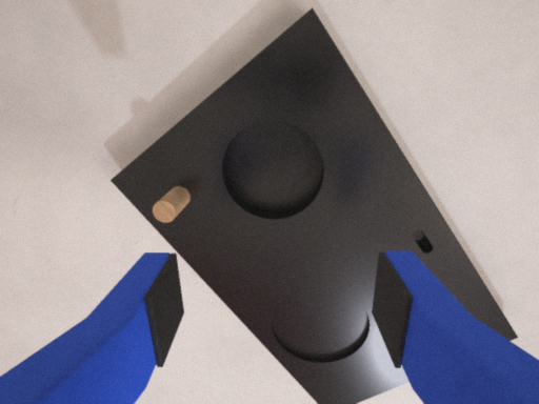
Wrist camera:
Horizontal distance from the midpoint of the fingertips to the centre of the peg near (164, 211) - 5.2 centimetres
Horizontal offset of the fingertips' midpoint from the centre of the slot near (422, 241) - 6.8 centimetres
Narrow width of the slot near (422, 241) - 0.5 centimetres
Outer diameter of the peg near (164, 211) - 1.0 centimetres
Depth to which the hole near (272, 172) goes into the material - 1.0 centimetres
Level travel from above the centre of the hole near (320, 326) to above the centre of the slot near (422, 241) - 7.2 centimetres
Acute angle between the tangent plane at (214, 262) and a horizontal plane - 0°
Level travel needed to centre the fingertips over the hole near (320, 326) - 6.9 centimetres
